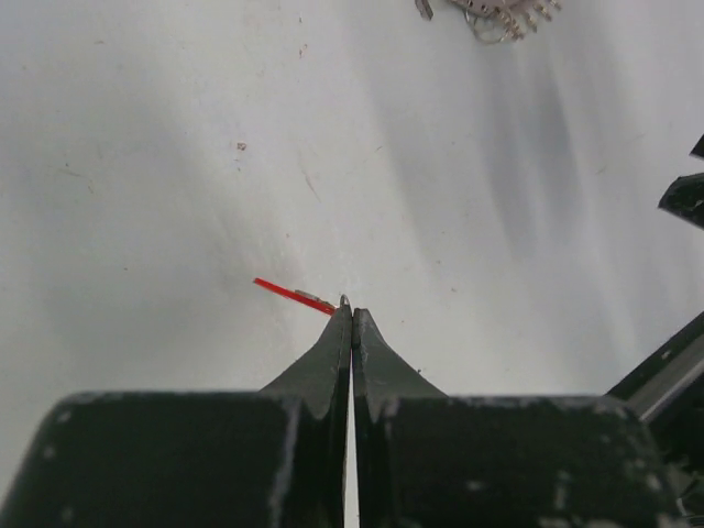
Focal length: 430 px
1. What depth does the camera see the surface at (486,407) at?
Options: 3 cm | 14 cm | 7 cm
3 cm
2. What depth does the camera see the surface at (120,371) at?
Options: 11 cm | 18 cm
18 cm
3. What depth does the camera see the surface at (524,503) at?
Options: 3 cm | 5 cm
3 cm
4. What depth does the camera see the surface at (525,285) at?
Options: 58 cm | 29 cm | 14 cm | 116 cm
29 cm
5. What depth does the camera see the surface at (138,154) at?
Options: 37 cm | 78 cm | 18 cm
18 cm
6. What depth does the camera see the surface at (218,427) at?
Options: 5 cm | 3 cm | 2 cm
3 cm
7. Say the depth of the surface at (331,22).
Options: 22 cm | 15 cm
22 cm
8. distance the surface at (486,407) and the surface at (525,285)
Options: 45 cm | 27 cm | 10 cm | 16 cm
27 cm
